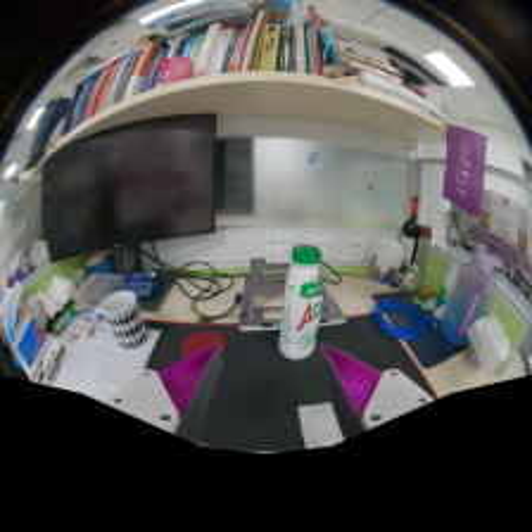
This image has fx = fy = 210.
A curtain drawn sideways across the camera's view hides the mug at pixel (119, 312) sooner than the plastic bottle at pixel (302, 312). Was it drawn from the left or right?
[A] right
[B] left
B
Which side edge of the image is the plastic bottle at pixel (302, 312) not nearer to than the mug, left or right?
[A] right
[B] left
B
